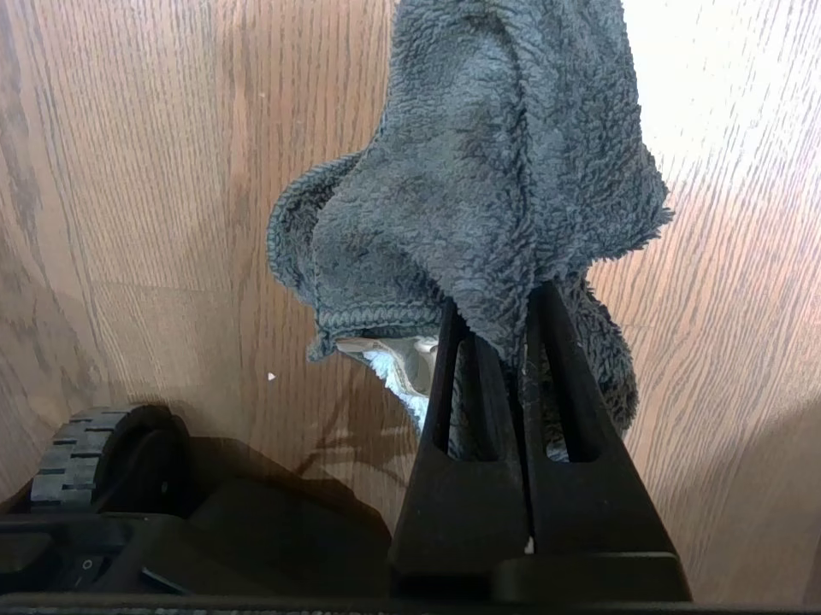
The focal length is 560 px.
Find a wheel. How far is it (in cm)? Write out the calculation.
Position in the image: (85, 464)
Edges: (66, 424), (122, 481)
Size in the image = sqrt((122 - 66)**2 + (481 - 424)**2) = 80 px
Physical size ~ 6.8 cm
Distance = focal length * physical size / size in the image = 560 * 6.8 / 80 = 47.6 cm
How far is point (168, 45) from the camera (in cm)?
41.1
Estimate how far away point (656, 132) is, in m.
0.414
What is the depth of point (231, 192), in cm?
45.5
